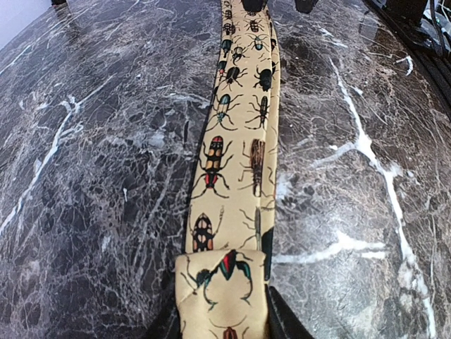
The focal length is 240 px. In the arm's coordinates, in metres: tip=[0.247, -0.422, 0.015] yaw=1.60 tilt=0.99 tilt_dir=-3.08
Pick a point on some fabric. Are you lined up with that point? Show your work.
Fabric: at (223, 271)
Spot straight below the gripper: (225, 298)
Error right in the image ≈ 0.000 m
Error up in the image ≈ 0.010 m
Image right, in the arm's axes = (cos(yaw), sin(yaw)) = (cos(1.60), sin(1.60)) = (-0.029, 1.000)
Image up, in the arm's axes = (-sin(yaw), cos(yaw)) = (-1.000, -0.029)
Move = error right × image right + error up × image up = 0.000 × (-0.029, 1.000) + 0.010 × (-1.000, -0.029) = (-0.010, 0.000) m
Goal = tip + move = (0.247, -0.422) + (-0.010, 0.000) = (0.237, -0.422) m
Length of the move = √((-0.010)² + 0.000²) = 0.010 m
Lined up (within 0.02 m)? 0.010 < 0.02, so yes
